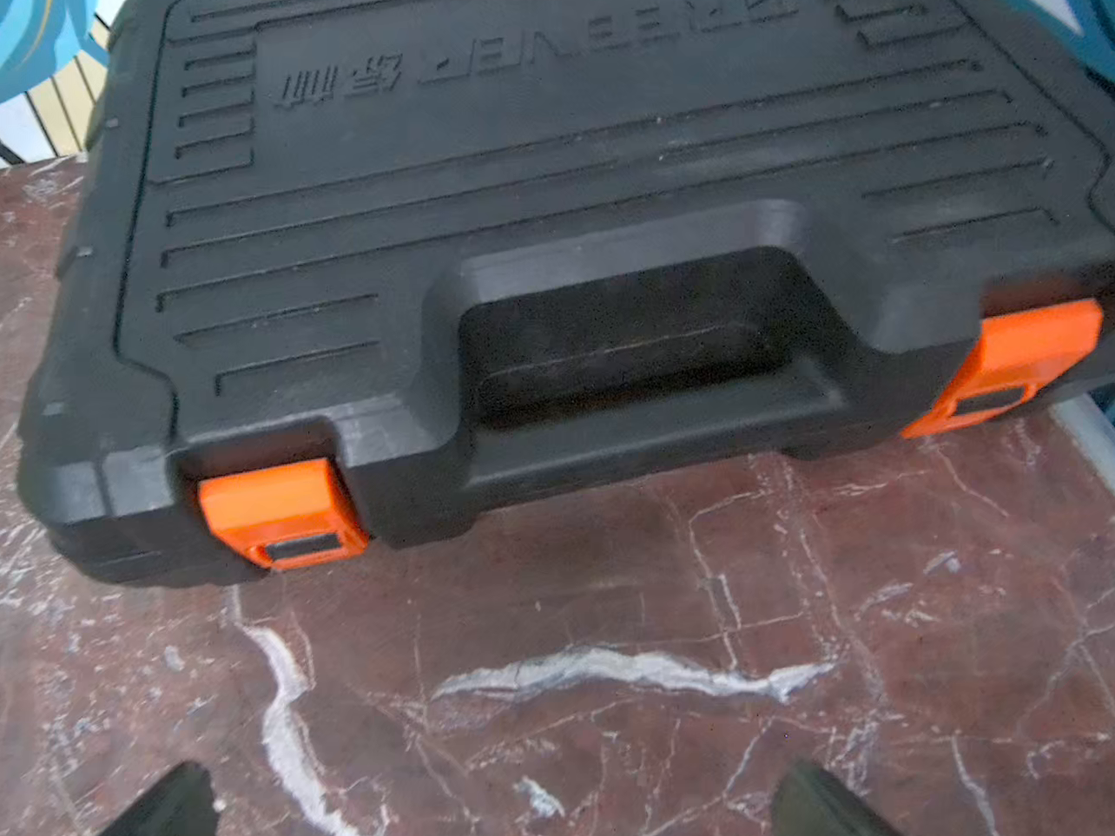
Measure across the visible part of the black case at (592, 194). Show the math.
True size ≈ 34.6 cm
Opposite edges: (55, 307), (1101, 88)
Size in pixels = √((1101 − 55)² + (307 − 88)²) = 1069 px
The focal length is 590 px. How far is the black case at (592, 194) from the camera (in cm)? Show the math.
Distance from the camera = focal length × true size ÷ size in pixels = 590 × 34.6 ÷ 1069 = 19.1 cm
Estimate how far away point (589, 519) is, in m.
0.22
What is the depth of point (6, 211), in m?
0.33
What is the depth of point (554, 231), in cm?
18.2
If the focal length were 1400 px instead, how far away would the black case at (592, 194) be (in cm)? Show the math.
Distance from the camera = focal length × true size ÷ size in pixels = 1400 × 34.6 ÷ 1069 = 45.3 cm
